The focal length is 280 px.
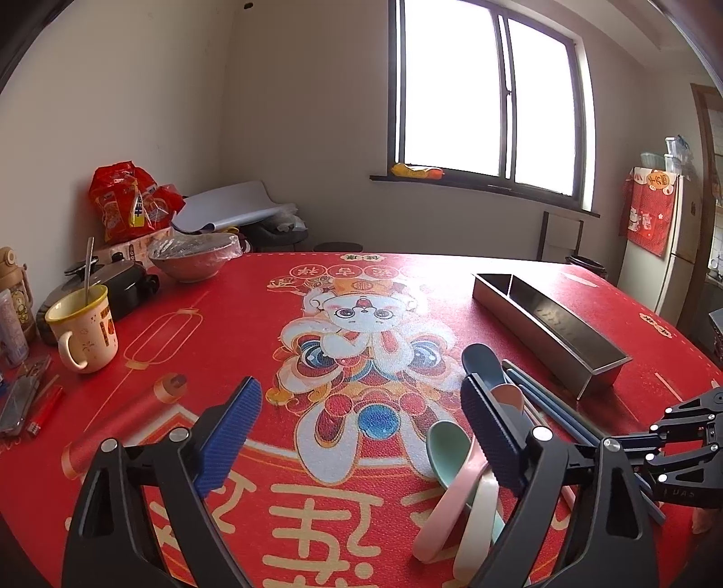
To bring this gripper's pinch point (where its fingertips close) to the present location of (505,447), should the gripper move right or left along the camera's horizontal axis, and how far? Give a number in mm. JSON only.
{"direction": "right", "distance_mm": 45}

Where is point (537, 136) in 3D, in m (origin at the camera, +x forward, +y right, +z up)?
(1.252, 1.116, 1.032)

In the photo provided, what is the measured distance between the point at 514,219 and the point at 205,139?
1637 millimetres

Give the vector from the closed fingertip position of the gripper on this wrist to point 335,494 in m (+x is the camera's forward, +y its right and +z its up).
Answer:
(0.020, -0.015, -0.091)

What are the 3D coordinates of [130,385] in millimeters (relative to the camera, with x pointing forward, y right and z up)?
(215, -247, -91)

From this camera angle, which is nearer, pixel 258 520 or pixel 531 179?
pixel 258 520

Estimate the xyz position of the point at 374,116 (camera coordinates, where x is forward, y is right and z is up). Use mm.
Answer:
(1137, 73, 891)

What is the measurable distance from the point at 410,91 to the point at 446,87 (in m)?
0.217

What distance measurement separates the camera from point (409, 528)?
4.96 inches

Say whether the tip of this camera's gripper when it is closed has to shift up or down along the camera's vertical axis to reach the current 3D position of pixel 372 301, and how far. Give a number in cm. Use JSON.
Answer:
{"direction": "up", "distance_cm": 3.5}

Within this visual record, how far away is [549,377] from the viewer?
9.84 inches

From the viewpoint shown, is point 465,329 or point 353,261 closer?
point 465,329

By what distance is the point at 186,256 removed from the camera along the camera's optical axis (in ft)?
1.378

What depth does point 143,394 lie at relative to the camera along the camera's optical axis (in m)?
0.208

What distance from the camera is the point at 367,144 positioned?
3.909 ft

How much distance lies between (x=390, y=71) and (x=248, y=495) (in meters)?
1.579

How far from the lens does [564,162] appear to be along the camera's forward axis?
51.80 inches

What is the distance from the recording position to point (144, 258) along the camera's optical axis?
1.837 ft

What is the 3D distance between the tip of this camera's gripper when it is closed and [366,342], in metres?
0.190

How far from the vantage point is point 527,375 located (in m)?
0.249

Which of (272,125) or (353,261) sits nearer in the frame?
(353,261)

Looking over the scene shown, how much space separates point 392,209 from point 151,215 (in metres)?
1.064

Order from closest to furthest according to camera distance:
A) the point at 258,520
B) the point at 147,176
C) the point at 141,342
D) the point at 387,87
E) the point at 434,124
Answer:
the point at 258,520, the point at 141,342, the point at 147,176, the point at 387,87, the point at 434,124

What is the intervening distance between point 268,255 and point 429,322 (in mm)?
450

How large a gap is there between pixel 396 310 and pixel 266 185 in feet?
3.770

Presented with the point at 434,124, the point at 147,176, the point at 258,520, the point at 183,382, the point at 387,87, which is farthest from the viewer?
the point at 434,124

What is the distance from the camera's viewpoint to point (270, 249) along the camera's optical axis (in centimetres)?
111.4
